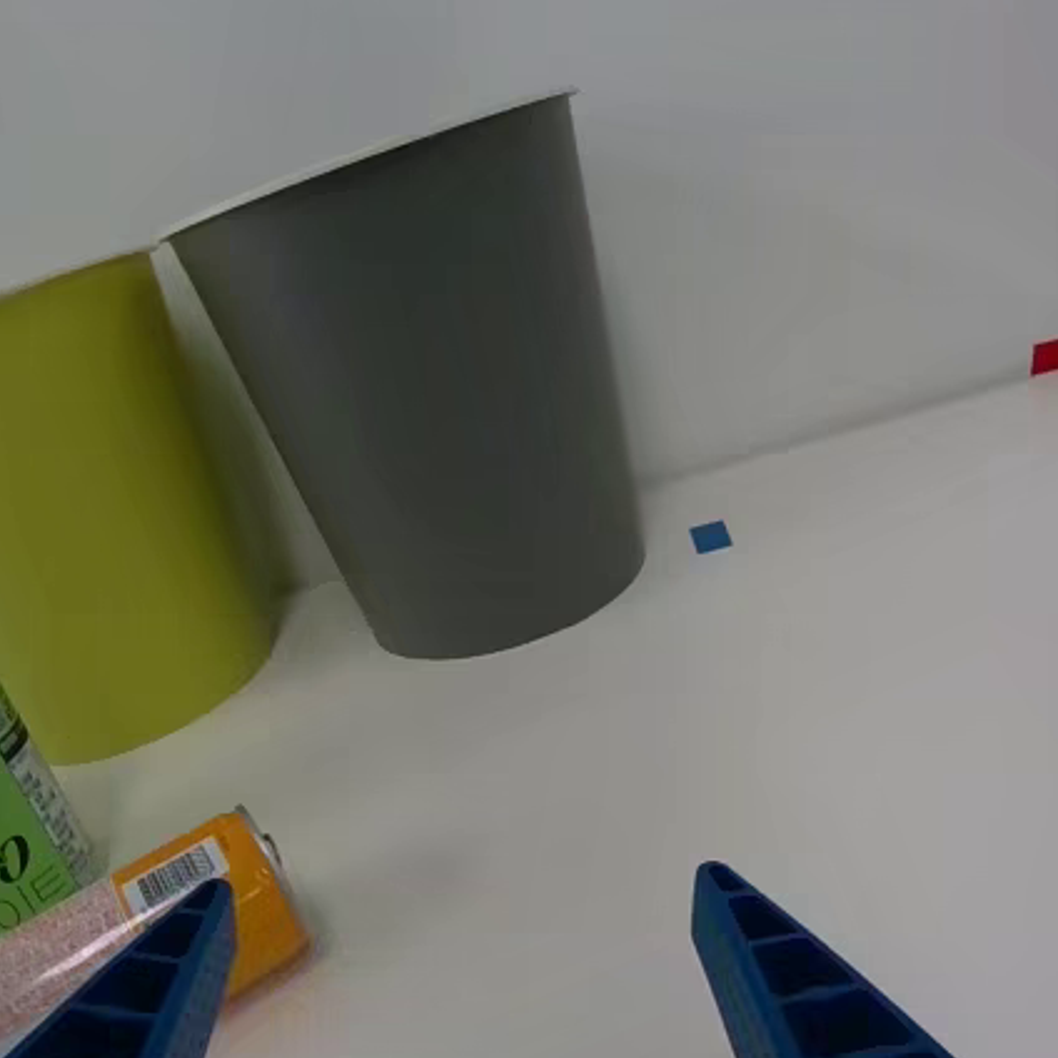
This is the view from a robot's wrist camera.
<question>Planning a pinch grasp on the gray bin located at (437, 368): how wide is it? Roughly is fine. Say it as you would aloud.</question>
<answer>Sixteen centimetres</answer>
<question>depth of the gray bin located at (437, 368)
Roughly is fine. Say it as you would aloud.</question>
<answer>Forty-two centimetres</answer>
